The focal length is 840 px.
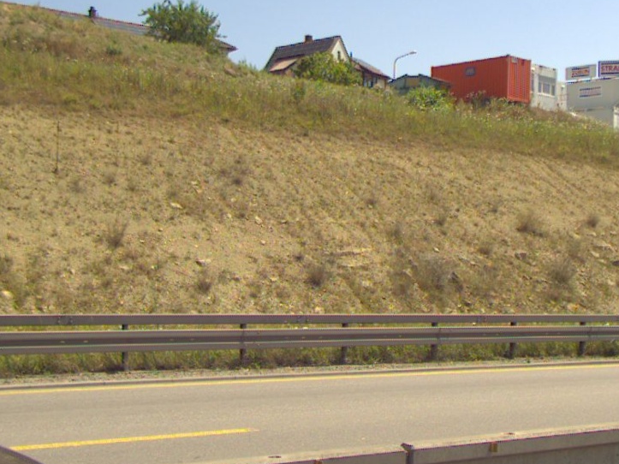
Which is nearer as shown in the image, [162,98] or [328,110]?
[162,98]

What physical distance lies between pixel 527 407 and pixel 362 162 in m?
17.9

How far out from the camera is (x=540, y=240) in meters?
26.7

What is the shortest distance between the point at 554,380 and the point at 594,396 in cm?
151

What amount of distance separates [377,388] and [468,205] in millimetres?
16860

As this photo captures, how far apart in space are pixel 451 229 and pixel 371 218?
2.77 metres

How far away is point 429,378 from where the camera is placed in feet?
40.4

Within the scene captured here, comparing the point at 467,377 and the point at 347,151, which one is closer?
the point at 467,377

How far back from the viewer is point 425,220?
25119mm

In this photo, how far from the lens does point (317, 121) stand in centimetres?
2908

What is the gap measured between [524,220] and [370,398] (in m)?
18.5

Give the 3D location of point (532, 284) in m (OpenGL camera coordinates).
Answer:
(6.32, -1.44, -23.86)

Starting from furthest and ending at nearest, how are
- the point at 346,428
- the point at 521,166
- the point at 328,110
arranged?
the point at 521,166, the point at 328,110, the point at 346,428

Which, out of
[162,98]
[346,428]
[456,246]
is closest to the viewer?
[346,428]

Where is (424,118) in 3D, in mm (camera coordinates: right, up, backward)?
(4411, 4156, -32794)

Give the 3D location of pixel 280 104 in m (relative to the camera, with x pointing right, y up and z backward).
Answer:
(-1.00, 4.21, -29.25)

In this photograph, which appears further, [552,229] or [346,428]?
[552,229]

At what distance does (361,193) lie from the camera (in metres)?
25.2

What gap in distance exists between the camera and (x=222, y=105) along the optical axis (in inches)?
1076

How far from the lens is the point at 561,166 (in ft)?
111

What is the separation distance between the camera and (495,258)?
80.2 feet

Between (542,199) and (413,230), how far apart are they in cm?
778

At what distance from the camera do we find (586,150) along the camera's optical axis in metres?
36.7
